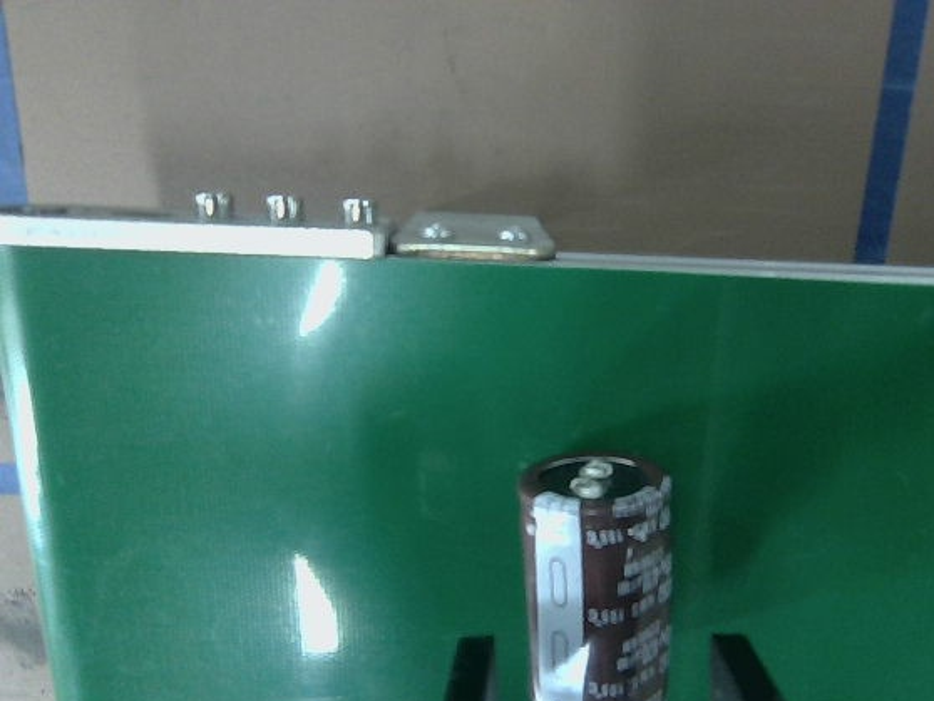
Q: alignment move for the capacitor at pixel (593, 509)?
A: 0.3 cm left, 4.0 cm up.
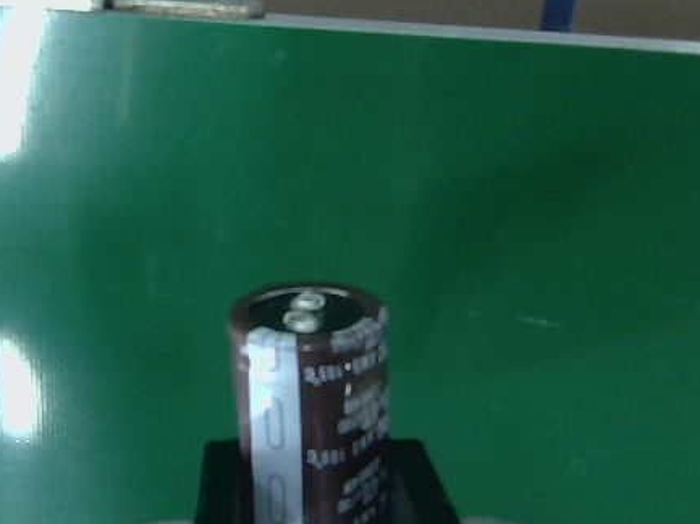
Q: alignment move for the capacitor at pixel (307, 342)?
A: 0.3 cm left, 4.0 cm up.
